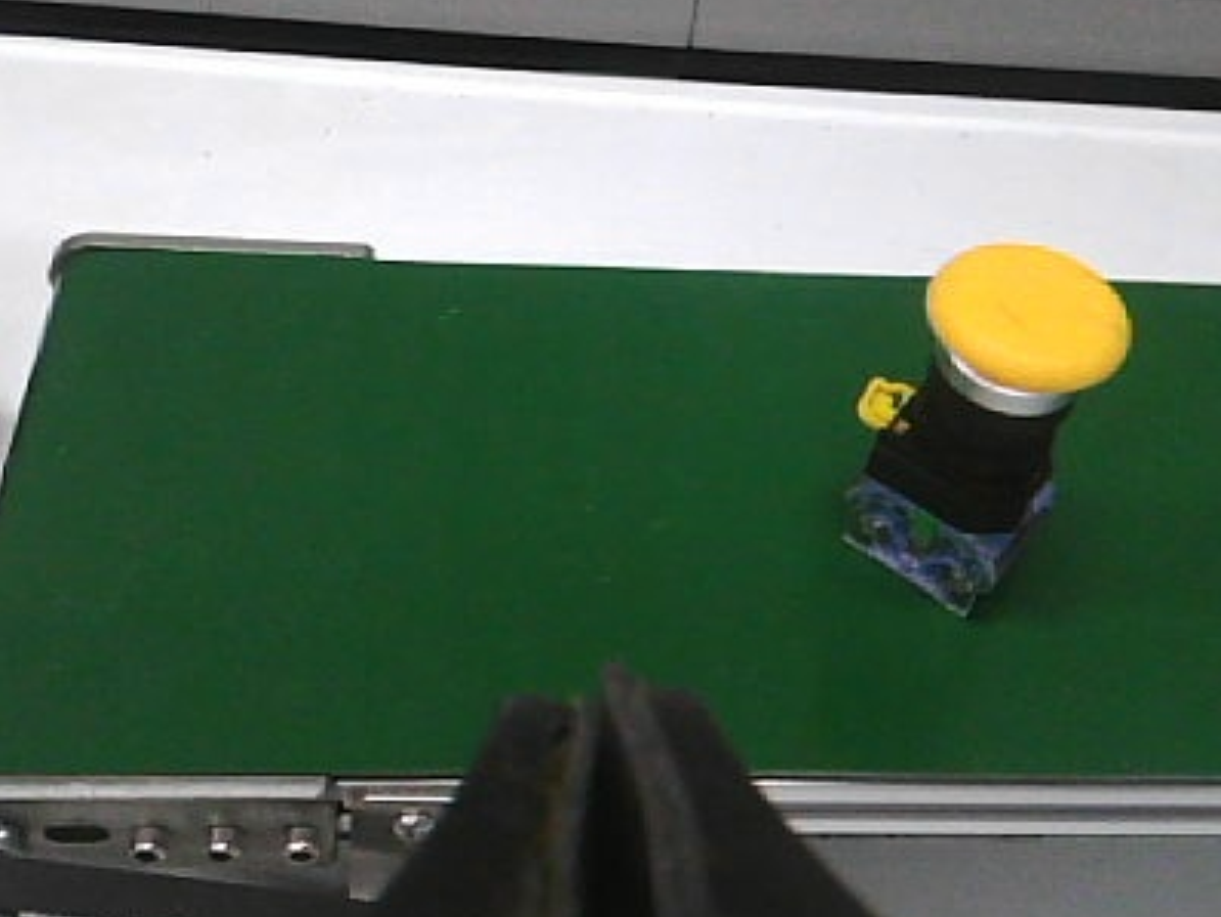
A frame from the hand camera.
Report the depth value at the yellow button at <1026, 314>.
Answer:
28.3 centimetres.
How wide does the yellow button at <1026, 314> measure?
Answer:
3.6 centimetres.
